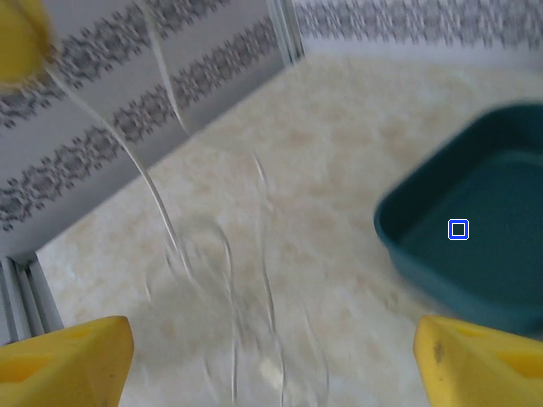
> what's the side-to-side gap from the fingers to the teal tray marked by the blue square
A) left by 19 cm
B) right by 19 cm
B) right by 19 cm
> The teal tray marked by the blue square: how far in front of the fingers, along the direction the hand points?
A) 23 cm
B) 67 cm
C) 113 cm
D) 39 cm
A) 23 cm
